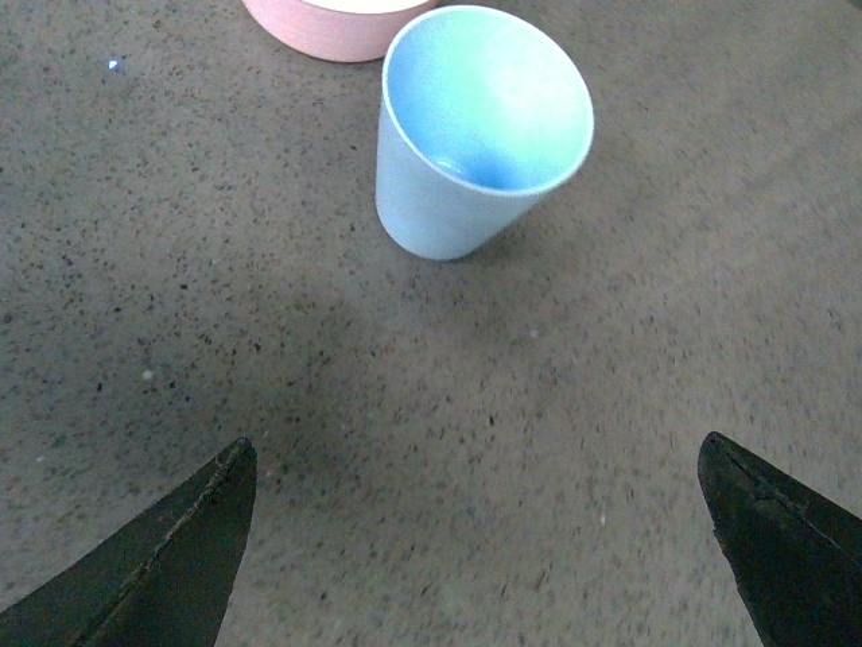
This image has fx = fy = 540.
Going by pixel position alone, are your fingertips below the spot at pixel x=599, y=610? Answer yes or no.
No.

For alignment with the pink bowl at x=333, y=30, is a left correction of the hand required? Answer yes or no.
yes

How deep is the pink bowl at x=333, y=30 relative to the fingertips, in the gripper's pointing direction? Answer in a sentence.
Along the tool axis, the pink bowl at x=333, y=30 sits beyond the tool tip by 8.1 in.

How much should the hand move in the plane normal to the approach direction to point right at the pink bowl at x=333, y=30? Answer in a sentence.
The sideways and vertical offset from the gripper's axis to the pink bowl at x=333, y=30 is 2.1 in left and 2.6 in up.

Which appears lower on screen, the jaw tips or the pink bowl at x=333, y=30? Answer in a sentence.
The jaw tips are lower in the picture.

